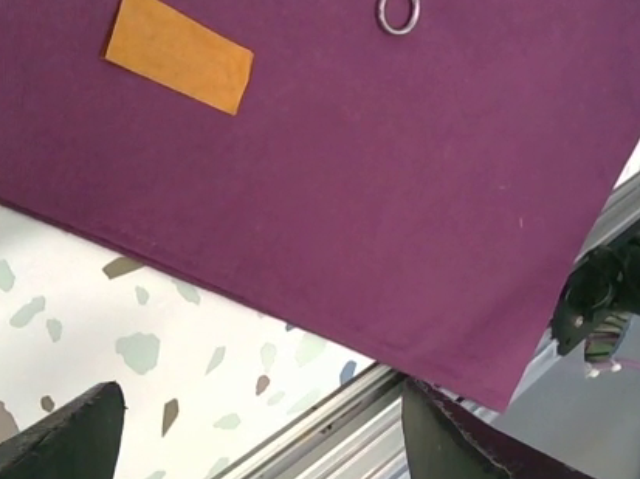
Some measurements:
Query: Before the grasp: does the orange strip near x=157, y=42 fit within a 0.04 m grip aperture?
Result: Yes.
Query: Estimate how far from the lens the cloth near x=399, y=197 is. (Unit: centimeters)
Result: 31.5 cm.
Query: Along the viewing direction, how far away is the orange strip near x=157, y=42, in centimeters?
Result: 20.7 cm.
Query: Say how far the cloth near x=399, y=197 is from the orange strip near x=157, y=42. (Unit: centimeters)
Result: 15.3 cm.
